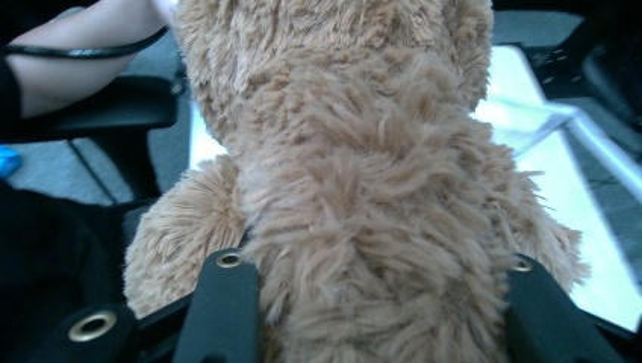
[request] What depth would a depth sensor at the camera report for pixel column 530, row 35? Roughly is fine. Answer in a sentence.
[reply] I'd say 1576 millimetres.
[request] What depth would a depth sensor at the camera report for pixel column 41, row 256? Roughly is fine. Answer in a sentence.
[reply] I'd say 367 millimetres.
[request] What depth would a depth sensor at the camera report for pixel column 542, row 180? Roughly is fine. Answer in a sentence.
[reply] I'd say 490 millimetres.
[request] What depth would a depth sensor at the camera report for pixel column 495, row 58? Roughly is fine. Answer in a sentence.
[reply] I'd say 601 millimetres.
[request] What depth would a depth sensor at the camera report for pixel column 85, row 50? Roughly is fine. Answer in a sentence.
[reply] I'd say 385 millimetres.
